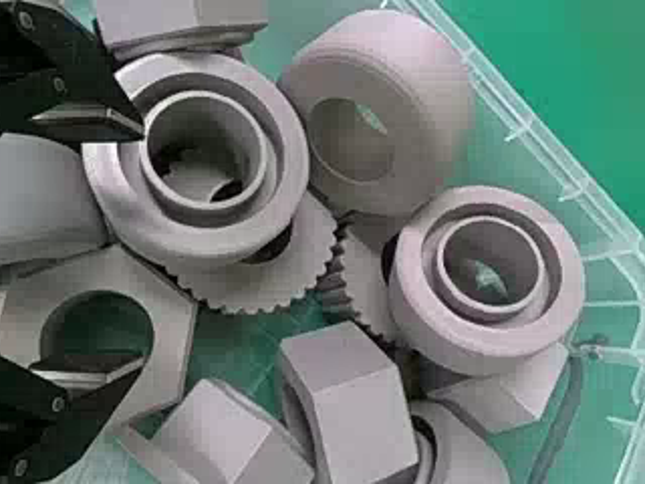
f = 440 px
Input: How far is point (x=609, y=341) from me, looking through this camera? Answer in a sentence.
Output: Seen from the camera, point (x=609, y=341) lies at a depth of 26.1 cm.
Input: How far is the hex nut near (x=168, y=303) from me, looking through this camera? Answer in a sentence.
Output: Seen from the camera, the hex nut near (x=168, y=303) lies at a depth of 22.7 cm.
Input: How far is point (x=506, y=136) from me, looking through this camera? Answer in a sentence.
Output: Seen from the camera, point (x=506, y=136) lies at a depth of 23.3 cm.
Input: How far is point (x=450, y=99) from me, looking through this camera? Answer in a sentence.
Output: Seen from the camera, point (x=450, y=99) lies at a depth of 19.8 cm.
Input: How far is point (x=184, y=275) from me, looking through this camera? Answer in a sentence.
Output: Seen from the camera, point (x=184, y=275) lies at a depth of 23.4 cm.
